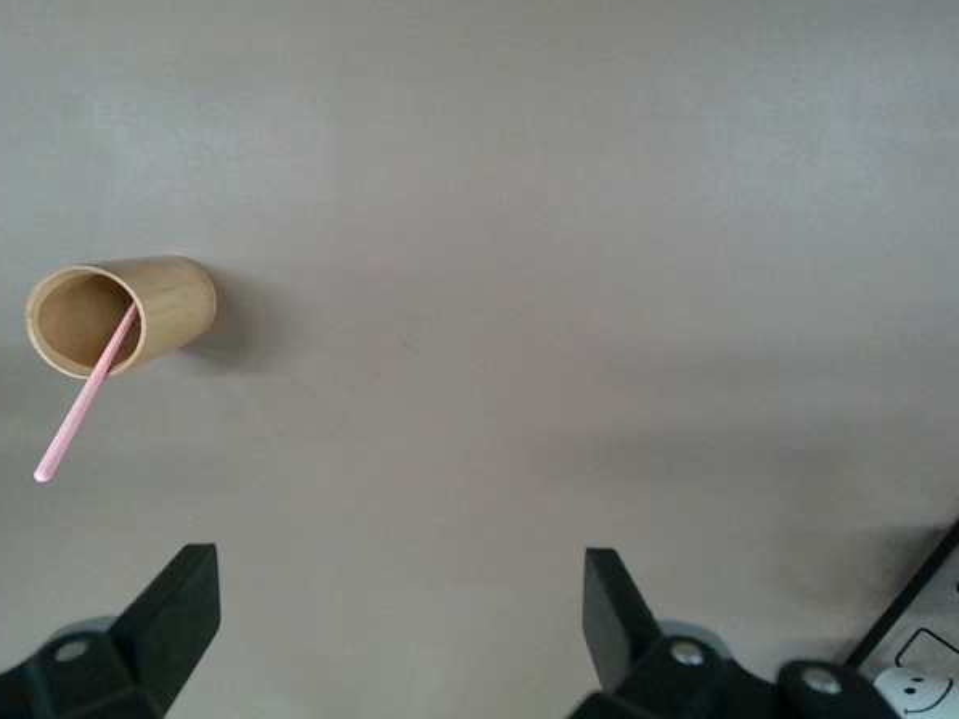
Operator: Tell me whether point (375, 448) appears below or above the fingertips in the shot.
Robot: Above.
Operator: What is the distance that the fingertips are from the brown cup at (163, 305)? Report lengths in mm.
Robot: 352 millimetres.
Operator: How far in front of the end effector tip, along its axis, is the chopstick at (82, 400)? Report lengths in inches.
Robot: 9.4 inches.
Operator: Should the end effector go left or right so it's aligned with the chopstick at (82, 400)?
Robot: Left.
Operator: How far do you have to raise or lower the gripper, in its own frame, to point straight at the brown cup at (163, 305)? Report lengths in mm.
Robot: 49 millimetres up.
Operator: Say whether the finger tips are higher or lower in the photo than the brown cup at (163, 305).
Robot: Lower.
